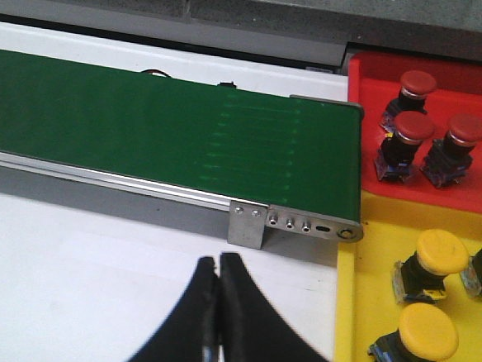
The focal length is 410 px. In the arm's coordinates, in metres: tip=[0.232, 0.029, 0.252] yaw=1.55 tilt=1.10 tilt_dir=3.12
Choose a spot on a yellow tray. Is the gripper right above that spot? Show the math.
Yellow tray: at (369, 311)
Going straight down, the gripper lands: below the image
Error right in the image ≈ 0.127 m
Error up in the image ≈ 0.099 m
Image right, in the arm's axes = (cos(yaw), sin(yaw)) = (cos(1.55), sin(1.55)) = (0.021, 1.000)
Image up, in the arm's axes = (-sin(yaw), cos(yaw)) = (-1.000, 0.021)
Move = error right × image right + error up × image up = 0.127 × (0.021, 1.000) + 0.099 × (-1.000, 0.021) = (-0.096, 0.129) m
New position = tip + move = (0.232, 0.029) + (-0.096, 0.129) = (0.136, 0.158) m
Length of the move = √((-0.096)² + 0.129²) = 0.161 m
Lined up (within 0.02 m)? 0.161 ≥ 0.02, so no
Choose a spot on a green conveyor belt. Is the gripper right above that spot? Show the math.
Green conveyor belt: at (228, 141)
Going straight down, the gripper lands: below the image
Error right in the image ≈ 0.008 m
Error up in the image ≈ 0.236 m
Image right, in the arm's axes = (cos(yaw), sin(yaw)) = (cos(1.55), sin(1.55)) = (0.021, 1.000)
Image up, in the arm's axes = (-sin(yaw), cos(yaw)) = (-1.000, 0.021)
Move = error right × image right + error up × image up = 0.008 × (0.021, 1.000) + 0.236 × (-1.000, 0.021) = (-0.236, 0.013) m
New position = tip + move = (0.232, 0.029) + (-0.236, 0.013) = (-0.004, 0.042) m
Length of the move = √((-0.236)² + 0.013²) = 0.236 m
Lined up (within 0.02 m)? 0.236 ≥ 0.02, so no
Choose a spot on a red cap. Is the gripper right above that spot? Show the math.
Red cap: at (418, 82)
Going straight down, the gripper lands: below the image
Error right in the image ≈ 0.217 m
Error up in the image ≈ 0.319 m
Image right, in the arm's axes = (cos(yaw), sin(yaw)) = (cos(1.55), sin(1.55)) = (0.021, 1.000)
Image up, in the arm's axes = (-sin(yaw), cos(yaw)) = (-1.000, 0.021)
Move = error right × image right + error up × image up = 0.217 × (0.021, 1.000) + 0.319 × (-1.000, 0.021) = (-0.314, 0.224) m
New position = tip + move = (0.232, 0.029) + (-0.314, 0.224) = (-0.082, 0.253) m
Length of the move = √((-0.314)² + 0.224²) = 0.386 m
Lined up (within 0.02 m)? 0.386 ≥ 0.02, so no
